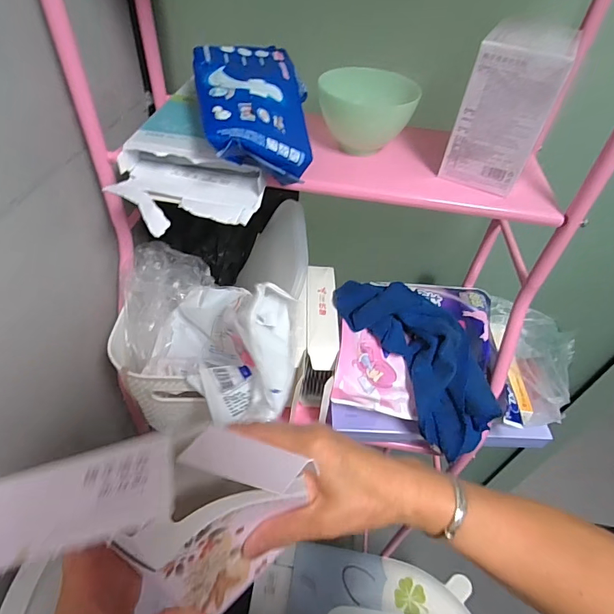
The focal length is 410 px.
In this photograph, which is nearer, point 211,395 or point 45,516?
point 45,516

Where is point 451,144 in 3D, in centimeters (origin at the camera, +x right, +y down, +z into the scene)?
(13.6, -15.3, 38.4)

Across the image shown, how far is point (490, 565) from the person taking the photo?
0.278 metres

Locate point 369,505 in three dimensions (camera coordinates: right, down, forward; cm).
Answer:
(4.2, 13.3, 27.1)

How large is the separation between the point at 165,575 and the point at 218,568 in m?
0.042

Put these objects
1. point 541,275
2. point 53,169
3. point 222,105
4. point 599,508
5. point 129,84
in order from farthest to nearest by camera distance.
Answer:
point 599,508 → point 129,84 → point 541,275 → point 53,169 → point 222,105

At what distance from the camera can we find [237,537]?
0.886 ft

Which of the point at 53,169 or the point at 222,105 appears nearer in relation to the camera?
the point at 222,105

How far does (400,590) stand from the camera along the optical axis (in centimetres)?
83.6

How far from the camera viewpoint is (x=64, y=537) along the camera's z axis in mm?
162

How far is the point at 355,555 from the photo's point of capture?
868mm

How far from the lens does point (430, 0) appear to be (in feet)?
1.629

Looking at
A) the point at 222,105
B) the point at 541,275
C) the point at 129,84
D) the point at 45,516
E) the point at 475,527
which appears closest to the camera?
the point at 45,516

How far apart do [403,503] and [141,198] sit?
312 mm

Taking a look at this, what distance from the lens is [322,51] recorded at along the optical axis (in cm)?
58.4

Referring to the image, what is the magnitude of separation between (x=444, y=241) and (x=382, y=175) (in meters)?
0.187

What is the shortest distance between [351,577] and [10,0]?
3.329ft

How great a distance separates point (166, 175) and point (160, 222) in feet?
0.157

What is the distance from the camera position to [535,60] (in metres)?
0.314

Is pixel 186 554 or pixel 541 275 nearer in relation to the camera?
pixel 186 554

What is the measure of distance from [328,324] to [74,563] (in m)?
0.348

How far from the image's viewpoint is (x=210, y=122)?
12.47 inches

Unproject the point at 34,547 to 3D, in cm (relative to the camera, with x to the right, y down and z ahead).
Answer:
(-10.8, 9.5, 16.1)
